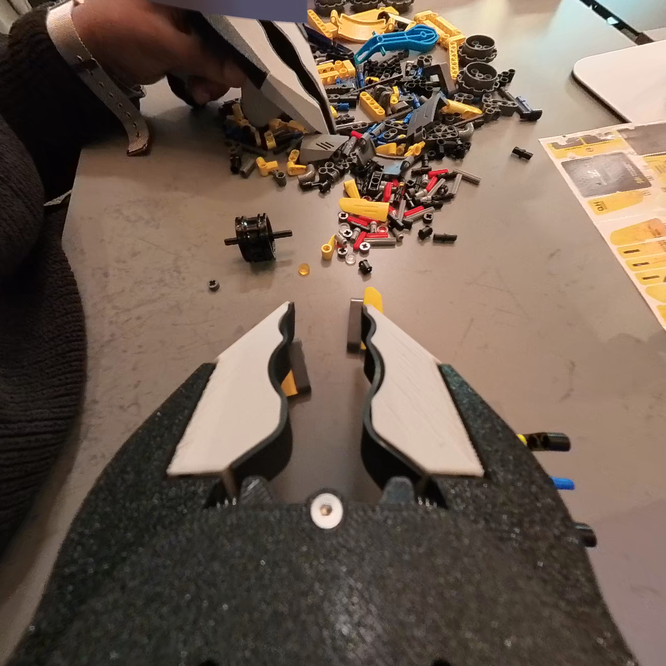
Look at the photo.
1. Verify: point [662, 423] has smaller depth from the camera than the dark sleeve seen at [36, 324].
yep
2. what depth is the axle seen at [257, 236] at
18.3 centimeters
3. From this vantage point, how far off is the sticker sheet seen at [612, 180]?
22.1 centimeters
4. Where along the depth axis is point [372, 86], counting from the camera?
27.6 centimeters
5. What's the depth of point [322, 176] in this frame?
23.1 centimeters
